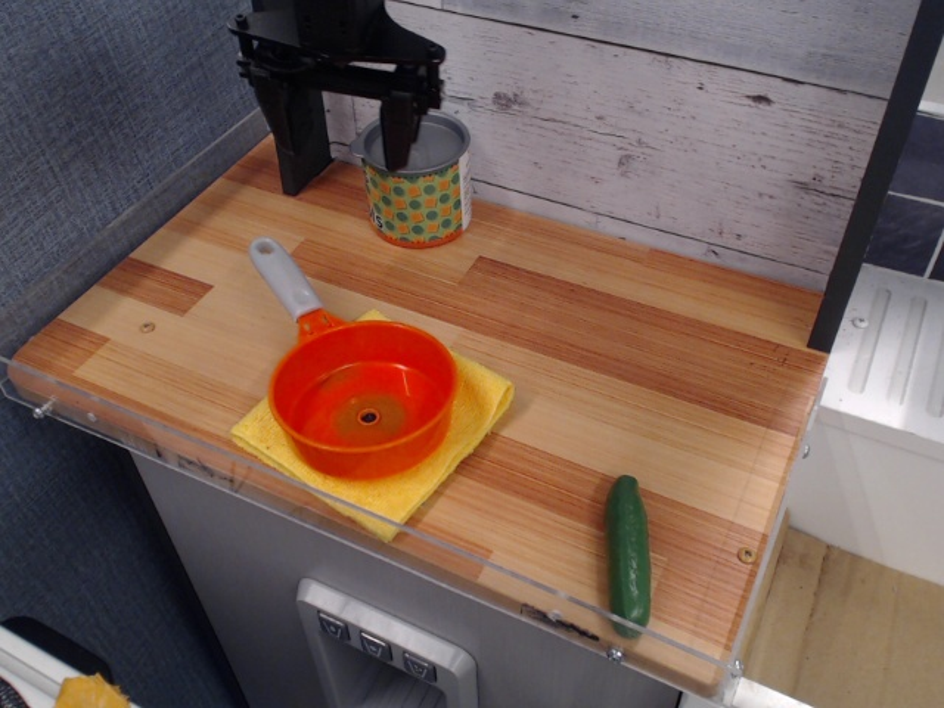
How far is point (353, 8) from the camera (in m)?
0.39
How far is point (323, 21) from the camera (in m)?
0.39
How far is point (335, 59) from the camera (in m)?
0.41
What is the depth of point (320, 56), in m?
0.41
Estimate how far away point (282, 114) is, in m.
0.44
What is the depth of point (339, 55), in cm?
40.7
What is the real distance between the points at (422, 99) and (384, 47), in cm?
2.9
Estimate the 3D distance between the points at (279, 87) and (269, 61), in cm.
1.3
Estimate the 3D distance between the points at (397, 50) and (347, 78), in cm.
3.1
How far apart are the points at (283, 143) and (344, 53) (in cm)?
7.1
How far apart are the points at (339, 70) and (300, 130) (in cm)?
5.1
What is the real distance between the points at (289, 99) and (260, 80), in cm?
2.4
